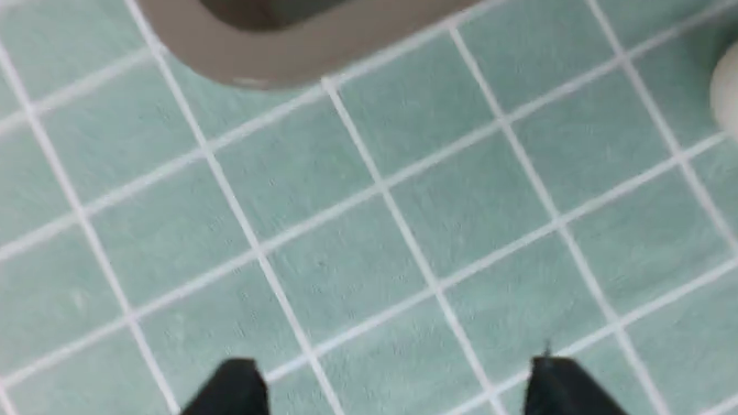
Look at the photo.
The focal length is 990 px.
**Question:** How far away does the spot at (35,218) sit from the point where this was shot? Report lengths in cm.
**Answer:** 34.4 centimeters

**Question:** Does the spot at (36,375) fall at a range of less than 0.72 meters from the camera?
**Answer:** yes

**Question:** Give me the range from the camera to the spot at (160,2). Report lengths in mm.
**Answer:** 260 millimeters

